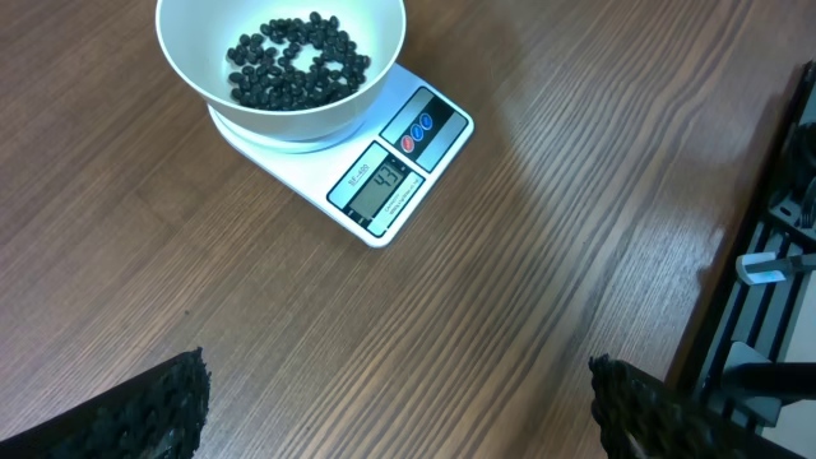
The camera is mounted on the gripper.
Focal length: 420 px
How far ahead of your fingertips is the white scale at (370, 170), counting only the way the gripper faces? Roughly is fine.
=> Roughly 0.26 m.
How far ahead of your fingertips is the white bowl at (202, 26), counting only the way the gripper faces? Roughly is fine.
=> Roughly 0.27 m.
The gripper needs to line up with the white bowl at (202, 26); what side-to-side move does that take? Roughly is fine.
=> Left: 0.15 m.
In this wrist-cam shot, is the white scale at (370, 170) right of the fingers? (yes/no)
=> No.
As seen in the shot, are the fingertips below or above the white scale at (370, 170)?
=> Below.
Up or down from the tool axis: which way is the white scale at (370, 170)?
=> Down.
